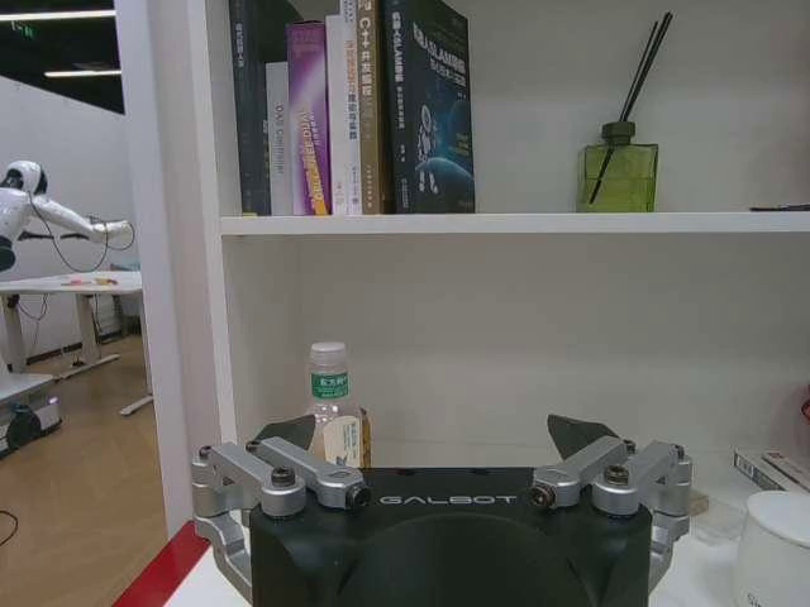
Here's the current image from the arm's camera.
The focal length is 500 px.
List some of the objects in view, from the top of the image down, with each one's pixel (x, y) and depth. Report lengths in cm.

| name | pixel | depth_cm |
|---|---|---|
| dark blue book | [427, 41] | 55.8 |
| purple book | [306, 51] | 52.7 |
| white book | [336, 58] | 51.9 |
| white book | [276, 72] | 54.4 |
| green glass diffuser bottle | [616, 175] | 64.2 |
| white book | [353, 182] | 53.0 |
| brown book | [376, 197] | 52.2 |
| clear plastic bottle | [338, 436] | 54.6 |
| white box | [760, 471] | 63.2 |
| white cup | [772, 568] | 39.8 |
| red object | [161, 578] | 67.7 |

